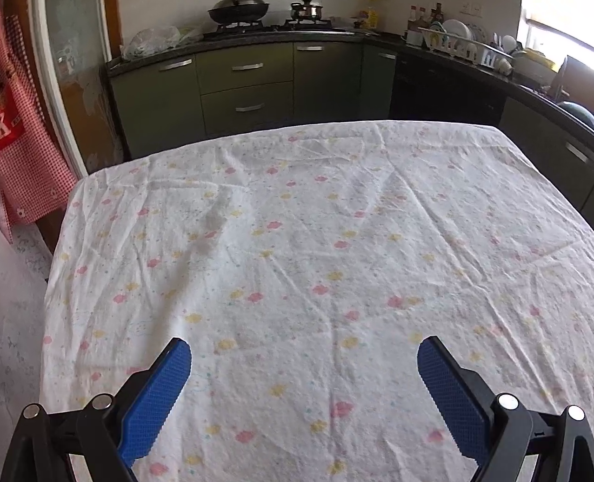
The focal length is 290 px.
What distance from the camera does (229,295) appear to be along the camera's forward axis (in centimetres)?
17.6

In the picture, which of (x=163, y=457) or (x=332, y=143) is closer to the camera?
(x=163, y=457)

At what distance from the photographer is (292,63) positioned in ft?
4.018

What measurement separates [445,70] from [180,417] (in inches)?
49.61

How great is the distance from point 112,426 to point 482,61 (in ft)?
4.843

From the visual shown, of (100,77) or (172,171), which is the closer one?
(172,171)

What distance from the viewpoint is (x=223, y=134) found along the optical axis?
1.355 m

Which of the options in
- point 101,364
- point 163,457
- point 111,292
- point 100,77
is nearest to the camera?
point 163,457

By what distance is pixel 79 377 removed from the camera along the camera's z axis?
0.415 feet

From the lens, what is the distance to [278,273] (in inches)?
7.44

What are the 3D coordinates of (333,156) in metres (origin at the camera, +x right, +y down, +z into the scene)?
(0.038, -0.089, 0.291)

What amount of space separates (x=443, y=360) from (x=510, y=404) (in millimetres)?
31

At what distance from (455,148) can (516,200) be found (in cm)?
10.9

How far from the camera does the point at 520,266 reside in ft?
0.632

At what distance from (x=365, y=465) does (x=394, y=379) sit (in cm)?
5.0

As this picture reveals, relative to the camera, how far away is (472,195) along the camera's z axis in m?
0.263

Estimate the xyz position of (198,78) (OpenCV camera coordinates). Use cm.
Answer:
(-45.0, -75.6, 111.5)

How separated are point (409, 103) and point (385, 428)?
1348 millimetres

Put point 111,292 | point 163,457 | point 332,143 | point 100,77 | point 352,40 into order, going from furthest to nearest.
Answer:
point 352,40 → point 100,77 → point 332,143 → point 111,292 → point 163,457

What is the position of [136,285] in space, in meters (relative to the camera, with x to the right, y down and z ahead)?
(-0.115, 0.030, 0.181)

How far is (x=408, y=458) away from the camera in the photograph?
0.339 ft

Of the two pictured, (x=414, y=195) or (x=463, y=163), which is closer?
(x=414, y=195)

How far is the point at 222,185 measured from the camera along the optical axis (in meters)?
0.258
